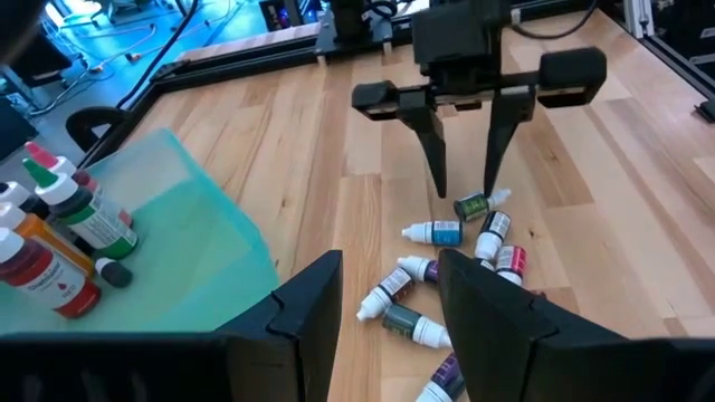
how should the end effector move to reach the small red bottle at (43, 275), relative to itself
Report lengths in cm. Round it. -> 27 to the left; 10 down; 15 forward
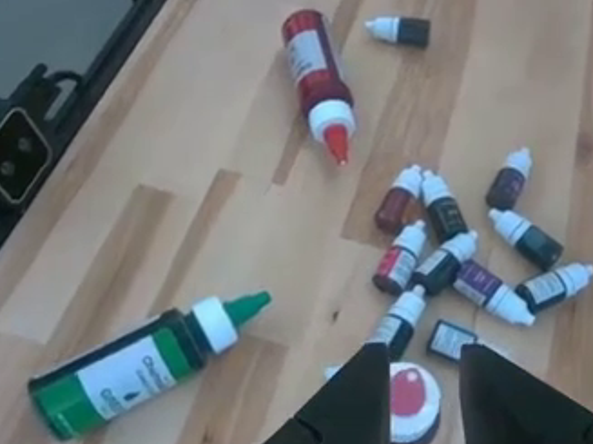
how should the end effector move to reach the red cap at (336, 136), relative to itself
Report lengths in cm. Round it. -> 3 to the left; 0 up; 27 forward
